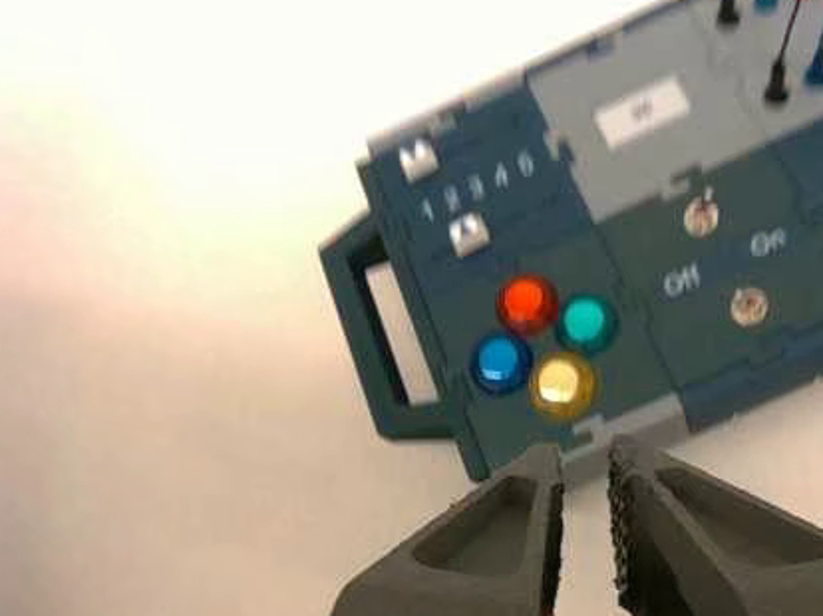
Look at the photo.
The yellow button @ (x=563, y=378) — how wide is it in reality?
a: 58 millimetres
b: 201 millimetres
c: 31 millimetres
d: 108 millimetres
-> c
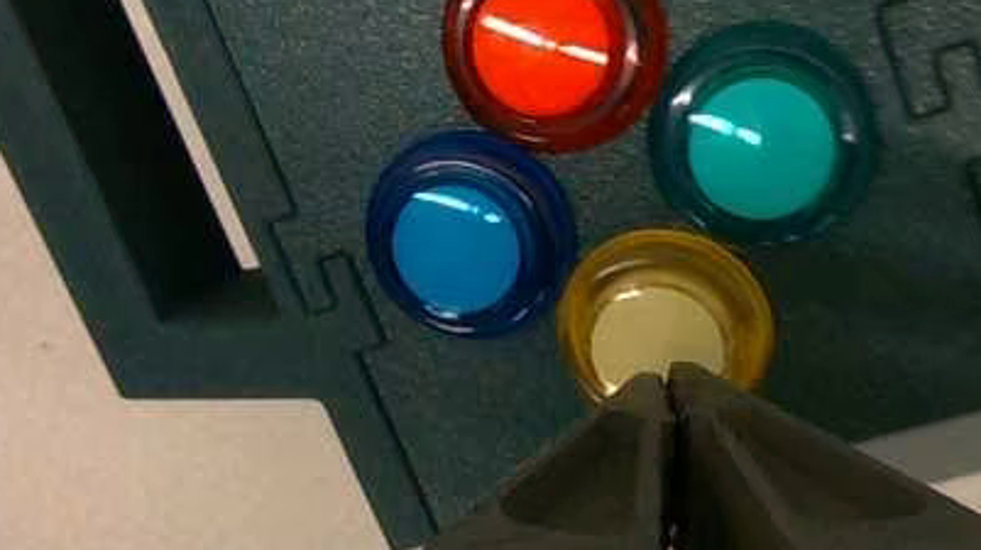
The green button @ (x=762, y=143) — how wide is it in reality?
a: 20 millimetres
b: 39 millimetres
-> a
